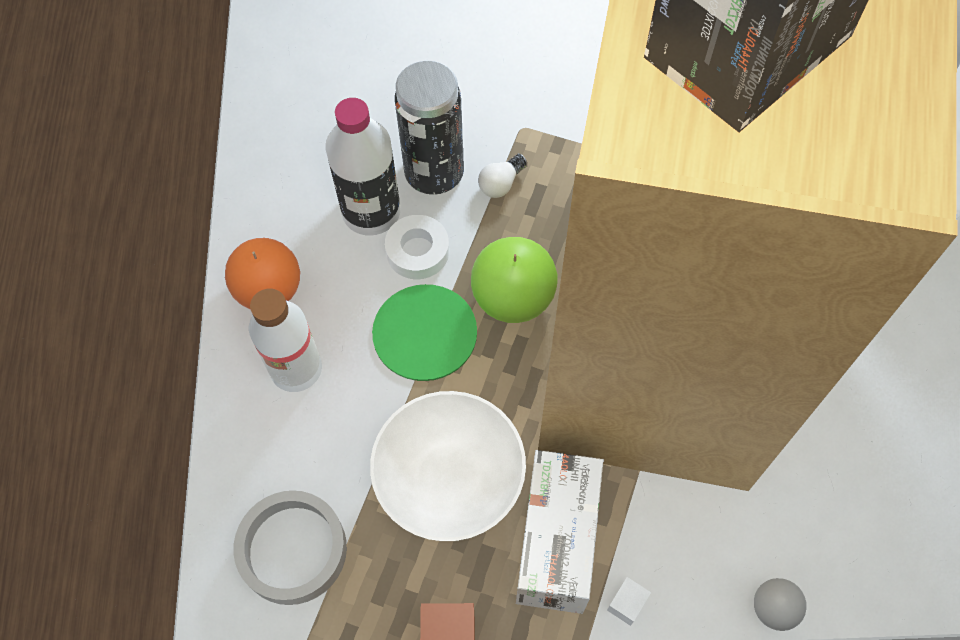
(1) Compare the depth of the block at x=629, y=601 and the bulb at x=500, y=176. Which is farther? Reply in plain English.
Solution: For the block at x=629, y=601 versus the bulb at x=500, y=176, the deeper object is the bulb.
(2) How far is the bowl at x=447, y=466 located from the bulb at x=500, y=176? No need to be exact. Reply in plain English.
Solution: distance from the bowl at x=447, y=466 to the bulb at x=500, y=176 is roughly 299 mm
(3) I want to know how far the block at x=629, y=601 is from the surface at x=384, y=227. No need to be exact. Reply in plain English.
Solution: The straight-line distance between the block at x=629, y=601 and the surface at x=384, y=227 is 435 mm.
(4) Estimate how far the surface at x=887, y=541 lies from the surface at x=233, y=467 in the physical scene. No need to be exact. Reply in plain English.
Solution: The actual distance between the surface at x=233, y=467 and the surface at x=887, y=541 is close to 590 mm.
